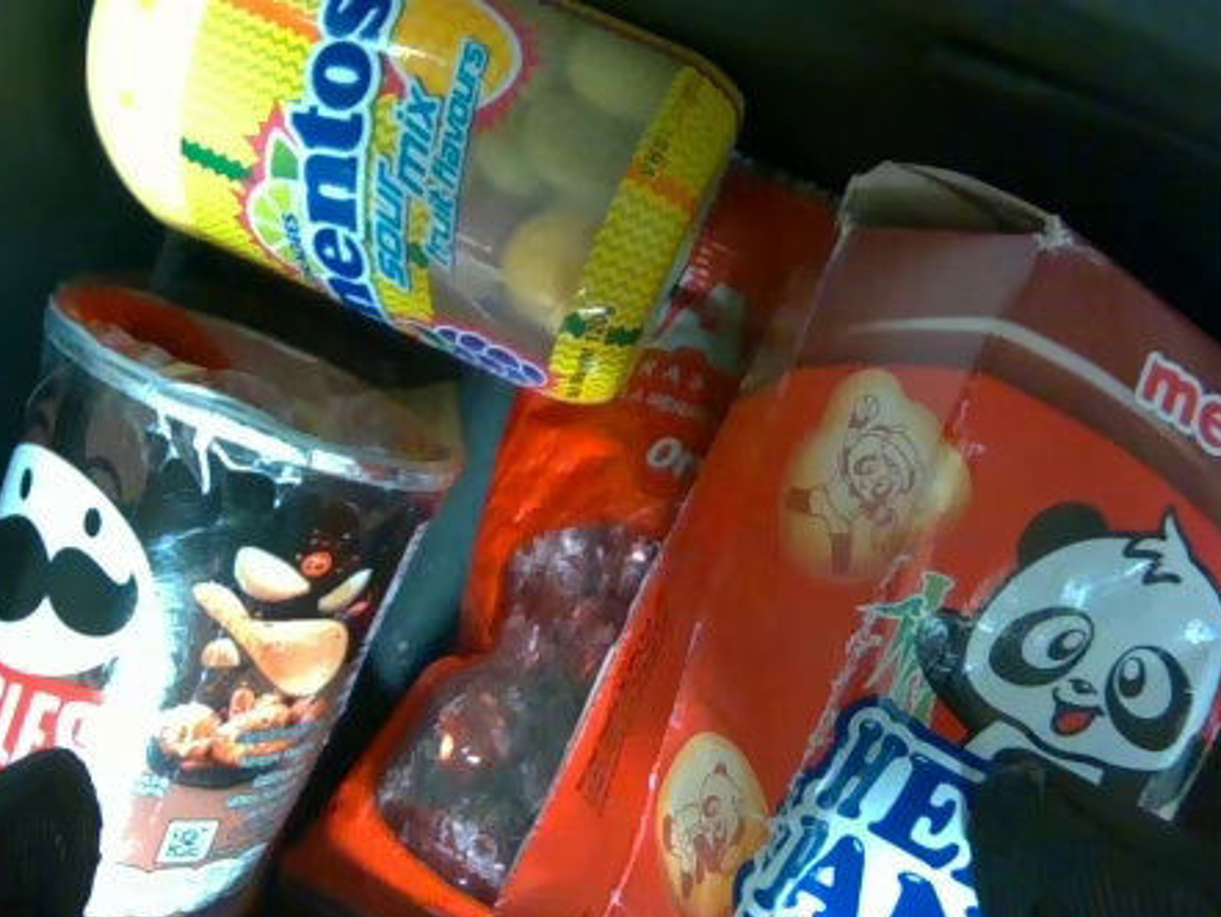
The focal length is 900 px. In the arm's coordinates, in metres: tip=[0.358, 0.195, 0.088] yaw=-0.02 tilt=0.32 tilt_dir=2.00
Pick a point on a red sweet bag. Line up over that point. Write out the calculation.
Red sweet bag: at (542, 622)
Where the gripper would land: (581, 651)
Offset right in the picture ≈ -0.007 m
Offset up in the picture ≈ 0.004 m
Picture right, in the arm's axes = (cos(yaw), sin(yaw)) = (cos(-0.02), sin(-0.02)) = (1.000, -0.020)
Picture up, in the arm's axes = (-sin(yaw), cos(yaw)) = (0.020, 1.000)
Move = offset right × picture right + offset up × picture up = -0.007 × (1.000, -0.020) + 0.004 × (0.020, 1.000) = (-0.007, 0.004) m
New position = tip + move = (0.358, 0.195) + (-0.007, 0.004) = (0.351, 0.199) m
Length of the move = √((-0.007)² + 0.004²) = 0.008 m
Lined up before moving (within 0.02 m)? 0.008 < 0.02, so yes
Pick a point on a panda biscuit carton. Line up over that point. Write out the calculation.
Panda biscuit carton: at (1020, 498)
Where the gripper would land: (581, 651)
Offset right in the picture ≈ 0.052 m
Offset up in the picture ≈ 0.034 m
Picture right, in the arm's axes = (cos(yaw), sin(yaw)) = (cos(-0.02), sin(-0.02)) = (1.000, -0.020)
Picture up, in the arm's axes = (-sin(yaw), cos(yaw)) = (0.020, 1.000)
Move = offset right × picture right + offset up × picture up = 0.052 × (1.000, -0.020) + 0.034 × (0.020, 1.000) = (0.053, 0.033) m
New position = tip + move = (0.358, 0.195) + (0.053, 0.033) = (0.411, 0.228) m
Length of the move = √(0.053² + 0.033²) = 0.062 m
Lined up before moving (within 0.02 m)? 0.062 ≥ 0.02, so no
